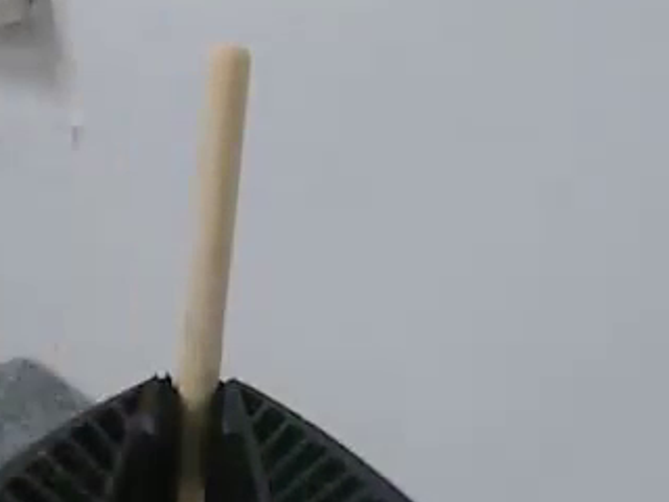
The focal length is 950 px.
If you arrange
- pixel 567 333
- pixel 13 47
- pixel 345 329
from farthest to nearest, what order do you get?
pixel 13 47 → pixel 345 329 → pixel 567 333

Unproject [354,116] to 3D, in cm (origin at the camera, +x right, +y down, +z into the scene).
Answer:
(0.8, -5.7, 40.0)

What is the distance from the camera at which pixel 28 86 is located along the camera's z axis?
0.51 meters

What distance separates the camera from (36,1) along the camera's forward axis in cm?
48.6

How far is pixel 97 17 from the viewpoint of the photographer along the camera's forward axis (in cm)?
46.5

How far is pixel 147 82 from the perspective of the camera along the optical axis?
46.1cm

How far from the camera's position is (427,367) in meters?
0.43

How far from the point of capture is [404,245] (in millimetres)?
412

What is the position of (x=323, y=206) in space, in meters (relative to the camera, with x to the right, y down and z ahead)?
(-0.005, -0.020, 0.430)

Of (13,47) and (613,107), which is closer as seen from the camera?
(613,107)

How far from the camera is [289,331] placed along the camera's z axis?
0.47 m

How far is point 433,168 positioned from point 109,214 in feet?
0.69

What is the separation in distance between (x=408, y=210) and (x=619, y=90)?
0.10 meters

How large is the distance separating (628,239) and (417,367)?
0.394ft

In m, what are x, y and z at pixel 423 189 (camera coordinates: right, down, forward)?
(0.036, -0.025, 0.394)

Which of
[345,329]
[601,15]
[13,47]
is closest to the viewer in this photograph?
[601,15]

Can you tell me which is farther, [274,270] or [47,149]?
[47,149]

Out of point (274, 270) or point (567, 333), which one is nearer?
point (567, 333)

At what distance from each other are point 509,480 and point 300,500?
345 mm

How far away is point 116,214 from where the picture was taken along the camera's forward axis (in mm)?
513

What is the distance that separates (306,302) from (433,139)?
0.382ft

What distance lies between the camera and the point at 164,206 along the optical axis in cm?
48.7

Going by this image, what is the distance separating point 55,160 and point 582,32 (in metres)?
0.31
